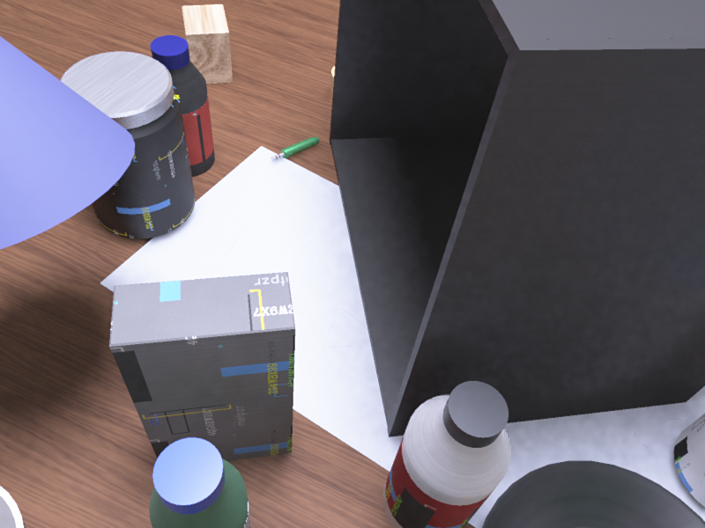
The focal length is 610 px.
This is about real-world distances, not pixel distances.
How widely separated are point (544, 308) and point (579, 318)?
29mm

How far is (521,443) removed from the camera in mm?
445

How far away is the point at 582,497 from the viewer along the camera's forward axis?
0.412 m

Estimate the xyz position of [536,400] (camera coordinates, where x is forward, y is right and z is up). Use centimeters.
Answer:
(42.8, 12.8, -9.6)

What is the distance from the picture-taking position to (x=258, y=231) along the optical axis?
548 mm

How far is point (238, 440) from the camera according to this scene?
1.291 ft

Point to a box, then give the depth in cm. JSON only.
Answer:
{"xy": [210, 361], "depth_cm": 31.1}

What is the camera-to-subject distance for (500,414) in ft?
0.988

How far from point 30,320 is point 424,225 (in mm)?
335

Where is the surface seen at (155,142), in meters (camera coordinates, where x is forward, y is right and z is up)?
(0.456, -0.146, 0.090)

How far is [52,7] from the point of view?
2.424 feet

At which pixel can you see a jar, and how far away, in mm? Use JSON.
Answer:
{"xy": [157, 137], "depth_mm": 454}

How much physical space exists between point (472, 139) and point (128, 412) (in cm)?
42.5

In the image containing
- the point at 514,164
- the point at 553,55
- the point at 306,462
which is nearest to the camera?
the point at 553,55

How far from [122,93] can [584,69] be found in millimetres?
343

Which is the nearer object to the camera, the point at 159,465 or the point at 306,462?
the point at 159,465

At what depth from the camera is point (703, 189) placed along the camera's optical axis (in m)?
0.269

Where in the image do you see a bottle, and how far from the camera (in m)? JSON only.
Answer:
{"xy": [197, 488], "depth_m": 0.267}

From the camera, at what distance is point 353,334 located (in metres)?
0.490

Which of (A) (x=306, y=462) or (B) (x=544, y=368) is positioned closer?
(B) (x=544, y=368)

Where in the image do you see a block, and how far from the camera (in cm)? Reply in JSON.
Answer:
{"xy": [209, 41], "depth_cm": 63.3}
